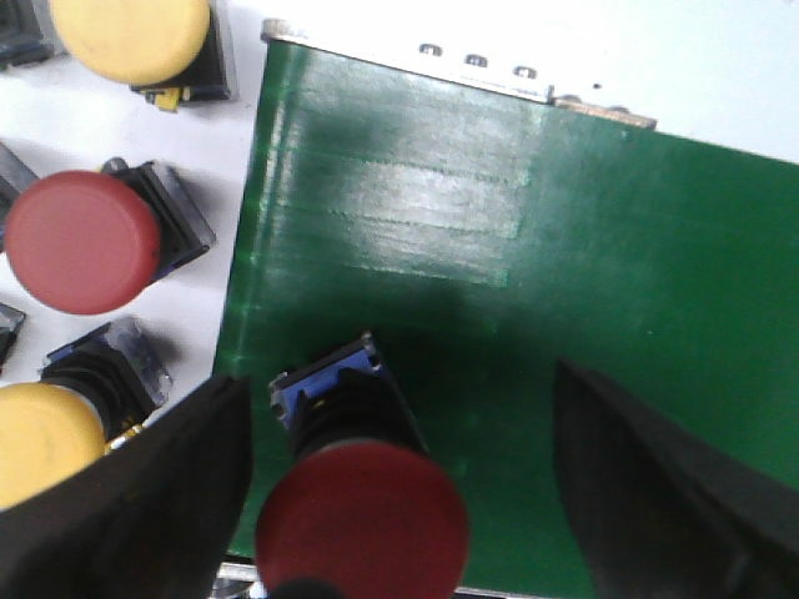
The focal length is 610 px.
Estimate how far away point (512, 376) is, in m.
0.185
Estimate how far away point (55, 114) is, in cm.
22.2
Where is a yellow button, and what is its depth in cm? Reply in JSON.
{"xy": [137, 43], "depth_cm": 15.4}
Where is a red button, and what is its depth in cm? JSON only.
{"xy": [81, 233], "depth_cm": 16.1}
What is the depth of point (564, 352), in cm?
18.5
